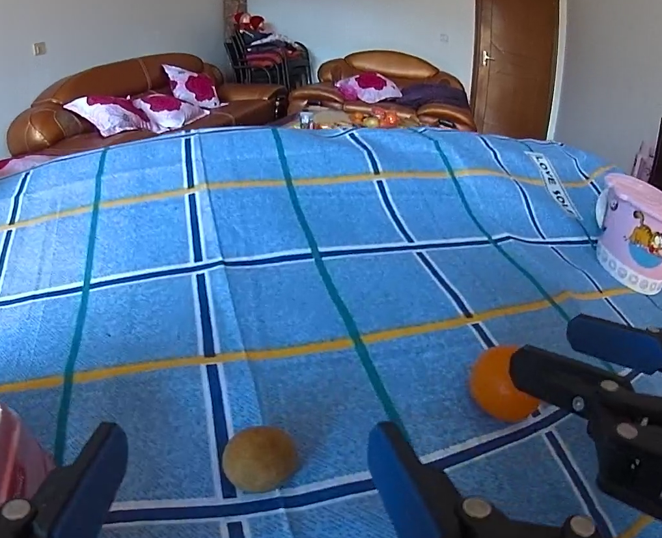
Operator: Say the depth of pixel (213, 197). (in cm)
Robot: 28.9 cm or so.
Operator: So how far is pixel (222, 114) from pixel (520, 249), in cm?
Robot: ~259.6 cm
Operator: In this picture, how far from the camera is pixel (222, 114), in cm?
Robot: The camera is 252.0 cm from pixel (222, 114).
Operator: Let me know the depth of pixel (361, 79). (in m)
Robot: Looks like 3.161 m.
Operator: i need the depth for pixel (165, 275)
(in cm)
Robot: Estimated at 23.7 cm.
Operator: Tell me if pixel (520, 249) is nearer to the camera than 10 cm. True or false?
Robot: false
